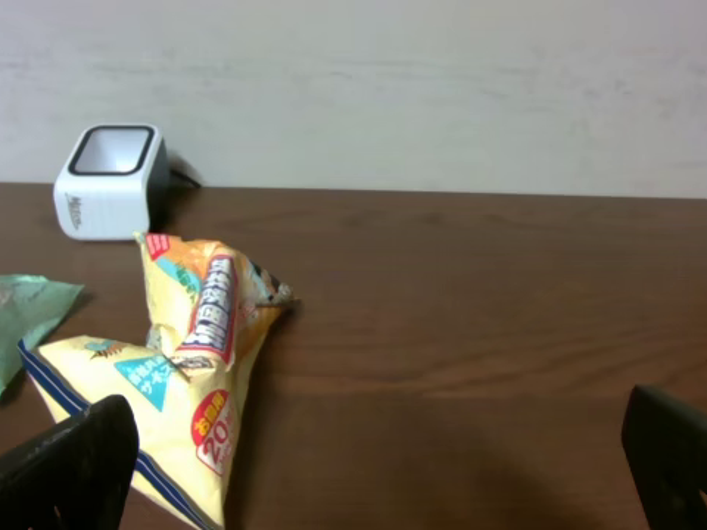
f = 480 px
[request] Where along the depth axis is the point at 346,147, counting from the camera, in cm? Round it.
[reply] 58cm
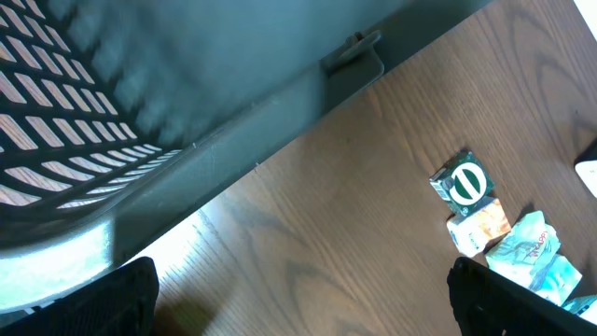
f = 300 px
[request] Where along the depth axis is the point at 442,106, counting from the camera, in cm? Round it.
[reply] 41cm
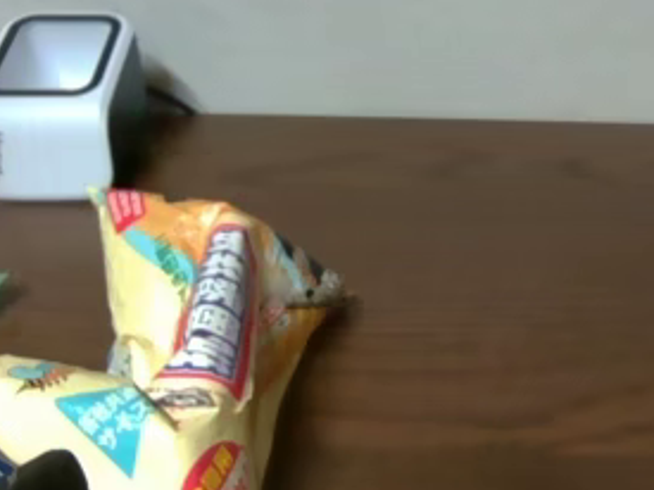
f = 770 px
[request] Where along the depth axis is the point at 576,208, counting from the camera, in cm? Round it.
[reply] 47cm
